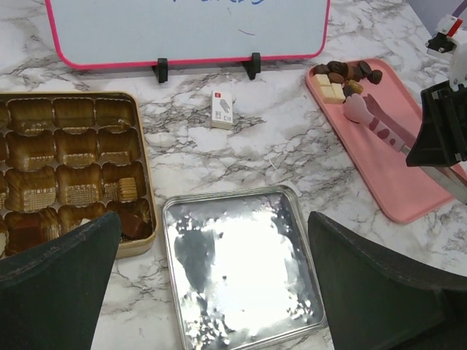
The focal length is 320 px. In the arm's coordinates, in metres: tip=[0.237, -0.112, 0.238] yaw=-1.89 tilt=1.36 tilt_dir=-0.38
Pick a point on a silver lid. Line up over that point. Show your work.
Silver lid: at (241, 270)
Going straight down, the gripper lands at: (160, 289)
Gap right in the image: about 0.092 m
Gap up in the image: about 0.025 m
Image right, in the arm's axes = (cos(yaw), sin(yaw)) = (cos(-1.89), sin(-1.89)) = (-0.314, -0.949)
Image up, in the arm's axes = (-sin(yaw), cos(yaw)) = (0.949, -0.314)
Move = gap right * image right + gap up * image up = 0.092 * (-0.314, -0.949) + 0.025 * (0.949, -0.314) = (-0.005, -0.095) m
New position = tip + move = (0.237, -0.112) + (-0.005, -0.095) = (0.232, -0.207) m
Length of the move = sqrt((-0.005)^2 + (-0.095)^2) = 0.095 m
Lined up before moving (within 0.02 m)? 0.095 >= 0.02, so no
